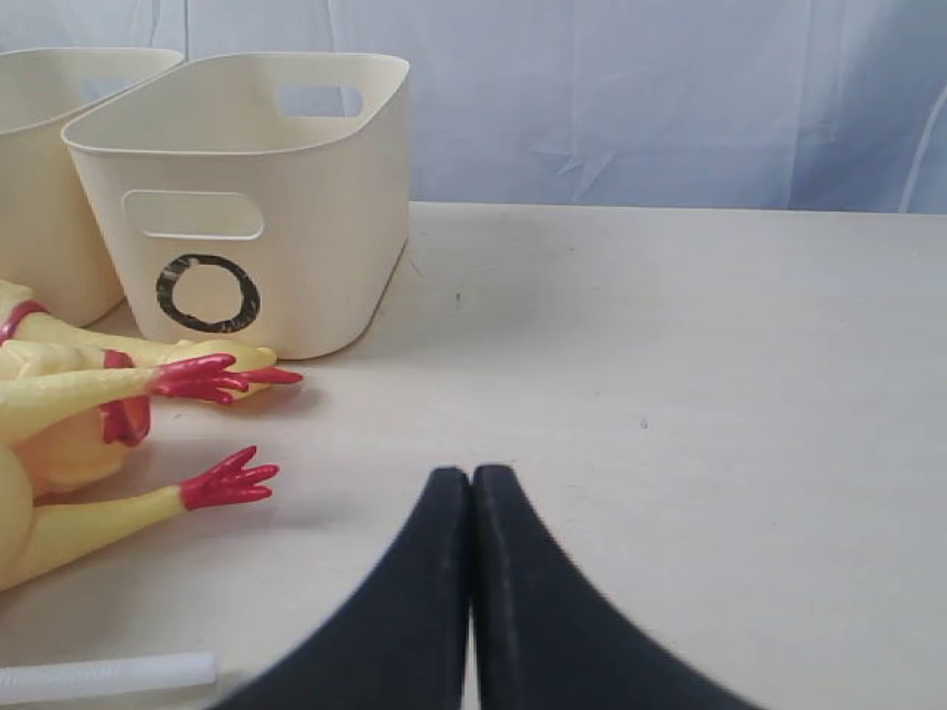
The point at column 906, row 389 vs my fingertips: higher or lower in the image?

higher

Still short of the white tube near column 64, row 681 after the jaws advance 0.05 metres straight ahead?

yes

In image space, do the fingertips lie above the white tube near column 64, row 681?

yes

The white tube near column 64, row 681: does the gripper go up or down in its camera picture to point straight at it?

down

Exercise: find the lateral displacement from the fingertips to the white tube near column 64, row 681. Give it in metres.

left 0.152 metres

